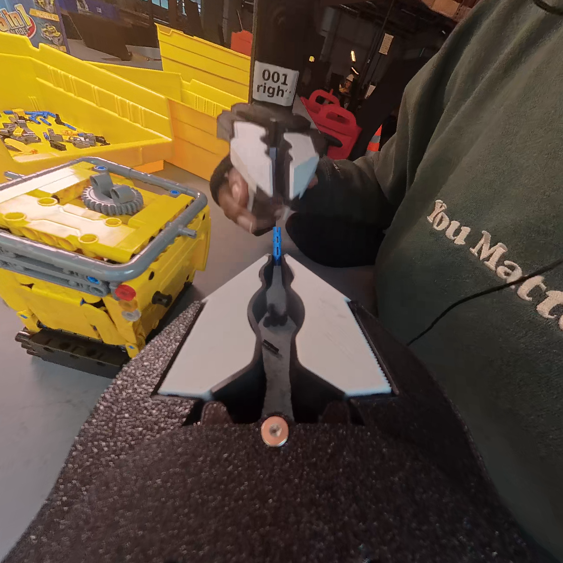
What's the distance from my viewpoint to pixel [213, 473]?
It's 5 centimetres away.

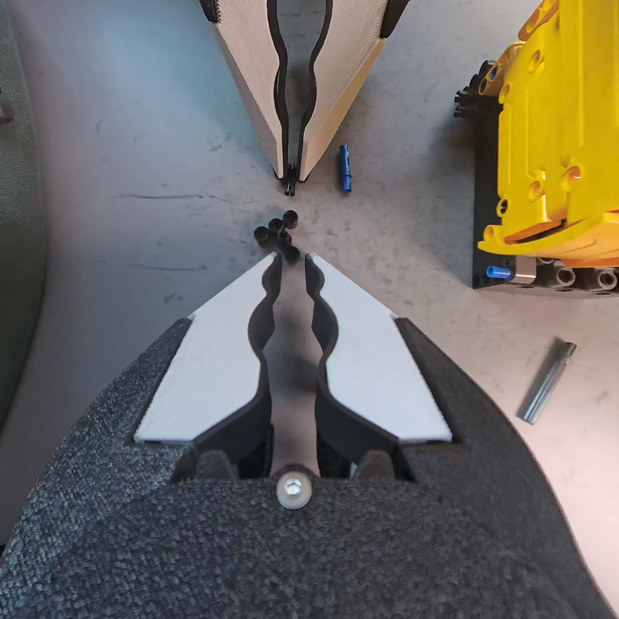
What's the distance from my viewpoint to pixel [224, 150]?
It's 16 centimetres away.

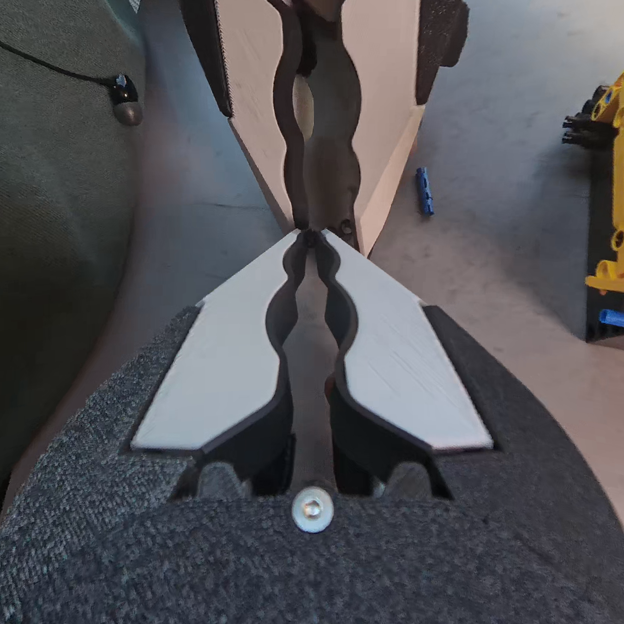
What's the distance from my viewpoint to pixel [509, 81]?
It's 17 centimetres away.

